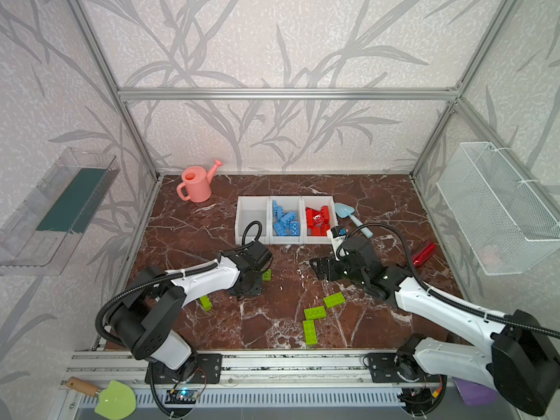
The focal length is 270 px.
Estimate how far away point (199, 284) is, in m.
0.521
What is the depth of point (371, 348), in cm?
78.8
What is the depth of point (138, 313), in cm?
46.2
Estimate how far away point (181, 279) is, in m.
0.498
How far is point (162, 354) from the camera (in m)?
0.548
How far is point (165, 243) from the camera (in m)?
1.006
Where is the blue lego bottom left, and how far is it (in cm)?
(281, 229), 102.5 cm
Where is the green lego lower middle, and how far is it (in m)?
(314, 312), 0.839 m
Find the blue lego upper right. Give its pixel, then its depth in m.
(293, 228), 0.999 m
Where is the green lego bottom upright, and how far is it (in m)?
(311, 335), 0.793 m
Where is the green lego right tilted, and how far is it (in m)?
(333, 300), 0.868 m
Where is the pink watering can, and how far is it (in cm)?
(196, 186), 106.7 cm
